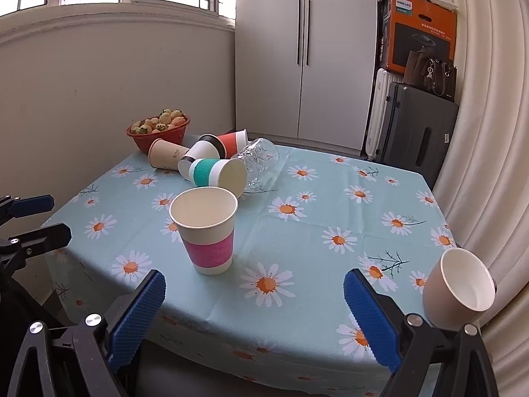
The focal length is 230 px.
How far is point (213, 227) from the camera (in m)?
0.223
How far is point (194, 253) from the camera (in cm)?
25.2
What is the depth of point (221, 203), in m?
0.270
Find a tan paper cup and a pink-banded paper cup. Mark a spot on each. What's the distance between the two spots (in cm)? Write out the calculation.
Tan paper cup: pixel (164, 154), depth ≈ 46.8 cm
Pink-banded paper cup: pixel (202, 213), depth ≈ 27.4 cm
Gap in the image plane ≈ 18.2 cm
Depth gap = 46.8 − 27.4 = 19.4 cm
Distance = √(gap in the image plane² + depth gap²) = √(18.2² + 19.4²) = 26.6 cm
